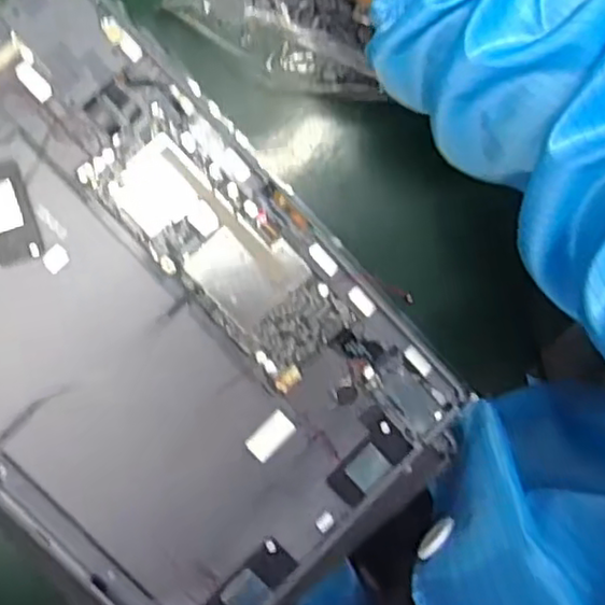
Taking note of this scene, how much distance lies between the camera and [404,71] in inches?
13.20

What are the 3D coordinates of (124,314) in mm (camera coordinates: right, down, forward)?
(-74, 4, 296)

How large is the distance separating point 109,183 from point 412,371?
153 mm

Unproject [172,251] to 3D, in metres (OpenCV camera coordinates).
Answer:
(-0.054, -0.022, 0.293)

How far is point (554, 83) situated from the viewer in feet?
0.968

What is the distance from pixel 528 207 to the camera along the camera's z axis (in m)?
0.326

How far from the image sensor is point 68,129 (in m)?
0.282

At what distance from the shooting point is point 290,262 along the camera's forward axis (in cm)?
30.2

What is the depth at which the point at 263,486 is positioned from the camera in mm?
311

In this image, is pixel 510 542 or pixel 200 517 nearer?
pixel 510 542

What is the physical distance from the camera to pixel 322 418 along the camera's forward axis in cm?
31.3

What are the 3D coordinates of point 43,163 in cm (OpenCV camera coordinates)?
(-10.5, -5.7, 28.3)

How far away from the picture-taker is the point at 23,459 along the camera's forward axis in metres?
0.292

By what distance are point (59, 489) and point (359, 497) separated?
124mm

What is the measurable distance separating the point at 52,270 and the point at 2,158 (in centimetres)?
4.9

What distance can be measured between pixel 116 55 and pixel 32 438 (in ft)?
0.519

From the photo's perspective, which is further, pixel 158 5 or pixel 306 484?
pixel 158 5

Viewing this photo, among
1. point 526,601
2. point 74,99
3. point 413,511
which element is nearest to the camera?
point 526,601

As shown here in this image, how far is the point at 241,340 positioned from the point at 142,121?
10.0 centimetres

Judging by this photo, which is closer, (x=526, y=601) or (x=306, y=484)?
(x=526, y=601)

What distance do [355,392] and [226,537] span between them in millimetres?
81

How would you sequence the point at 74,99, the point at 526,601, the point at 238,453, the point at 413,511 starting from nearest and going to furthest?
the point at 526,601 → the point at 74,99 → the point at 238,453 → the point at 413,511

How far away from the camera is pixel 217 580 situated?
1.019 feet
